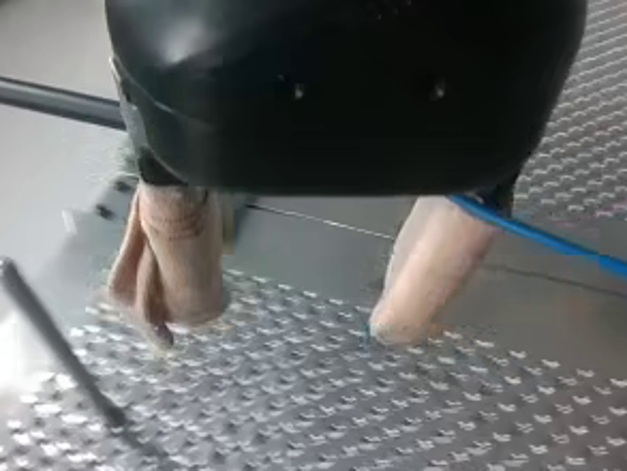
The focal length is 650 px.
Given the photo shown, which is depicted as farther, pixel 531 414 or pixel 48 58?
pixel 48 58

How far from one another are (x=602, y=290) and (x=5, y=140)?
1.718ft

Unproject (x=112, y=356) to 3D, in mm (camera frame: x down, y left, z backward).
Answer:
(83, 138, -438)

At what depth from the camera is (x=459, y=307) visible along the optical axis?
44.8 centimetres

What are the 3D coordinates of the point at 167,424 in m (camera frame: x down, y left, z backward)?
(0.119, 0.092, -0.401)

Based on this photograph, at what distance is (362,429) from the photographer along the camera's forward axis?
39.3 cm

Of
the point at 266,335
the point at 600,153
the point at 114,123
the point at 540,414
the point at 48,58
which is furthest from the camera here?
the point at 48,58

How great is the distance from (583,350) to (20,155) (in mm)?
492

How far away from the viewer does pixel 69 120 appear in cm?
62.0

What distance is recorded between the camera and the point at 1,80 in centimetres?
70.4

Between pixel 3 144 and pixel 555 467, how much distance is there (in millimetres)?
529

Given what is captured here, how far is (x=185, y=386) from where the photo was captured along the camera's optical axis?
0.419 metres

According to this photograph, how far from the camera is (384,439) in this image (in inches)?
15.29

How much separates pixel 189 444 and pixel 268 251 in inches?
6.20

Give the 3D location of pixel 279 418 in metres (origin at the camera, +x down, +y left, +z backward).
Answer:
(0.114, 0.021, -0.401)

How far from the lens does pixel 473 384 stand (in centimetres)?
41.0

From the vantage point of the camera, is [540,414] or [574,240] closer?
[540,414]

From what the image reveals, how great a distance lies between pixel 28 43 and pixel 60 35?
0.125 ft

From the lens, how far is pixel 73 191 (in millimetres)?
552

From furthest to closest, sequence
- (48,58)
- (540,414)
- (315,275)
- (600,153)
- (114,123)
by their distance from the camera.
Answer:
1. (48,58)
2. (114,123)
3. (600,153)
4. (315,275)
5. (540,414)

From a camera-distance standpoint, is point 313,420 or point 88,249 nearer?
point 313,420

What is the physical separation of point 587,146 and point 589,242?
0.342 ft

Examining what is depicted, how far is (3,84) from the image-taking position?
70.0 cm
